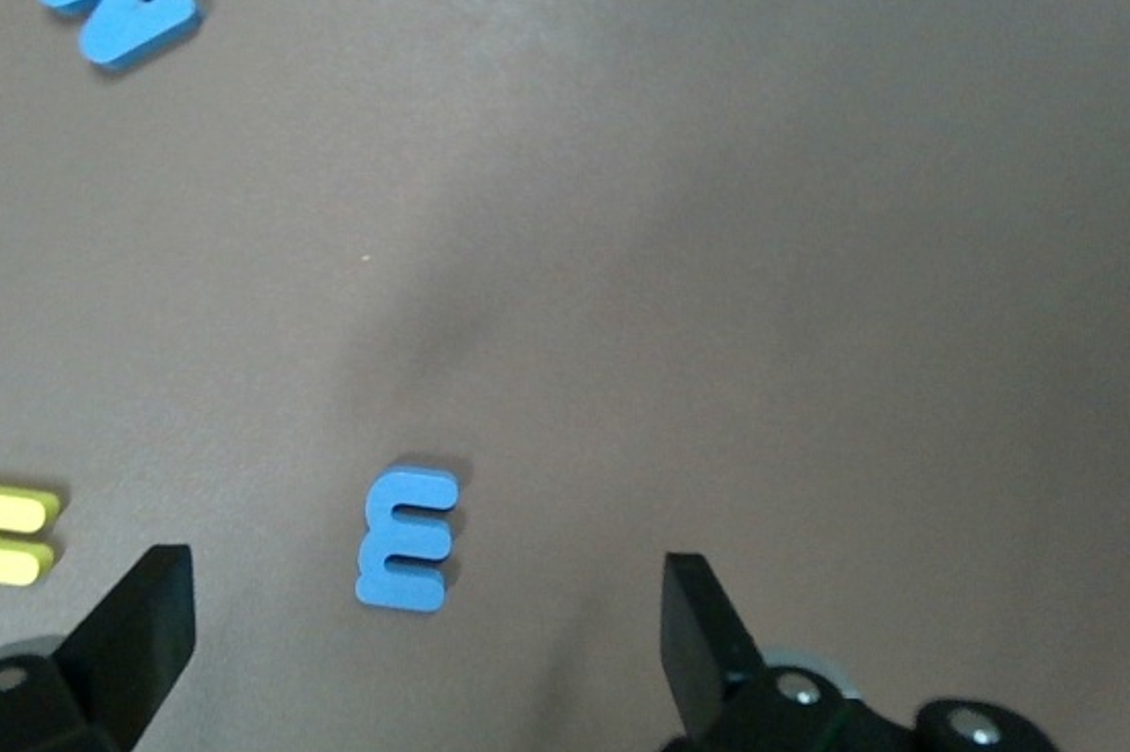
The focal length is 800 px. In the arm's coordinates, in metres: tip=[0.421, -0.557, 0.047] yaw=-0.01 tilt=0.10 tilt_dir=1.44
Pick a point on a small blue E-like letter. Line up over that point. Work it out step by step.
Small blue E-like letter: at (409, 537)
Spot straight below the gripper: (438, 527)
Offset right in the picture ≈ -0.007 m
Offset up in the picture ≈ -0.002 m
Picture right, in the arm's axes = (cos(yaw), sin(yaw)) = (cos(-0.01), sin(-0.01)) = (1.000, -0.010)
Picture up, in the arm's axes = (-sin(yaw), cos(yaw)) = (0.010, 1.000)
Move = offset right × picture right + offset up × picture up = -0.007 × (1.000, -0.010) + (-0.002) × (0.010, 1.000) = (-0.007, -0.002) m
Goal = tip + move = (0.421, -0.557) + (-0.007, -0.002) = (0.414, -0.559) m
Length of the move = √((-0.007)² + (-0.002)²) = 0.007 m
Lined up to begin with (within 0.02 m)? 0.007 < 0.02, so yes
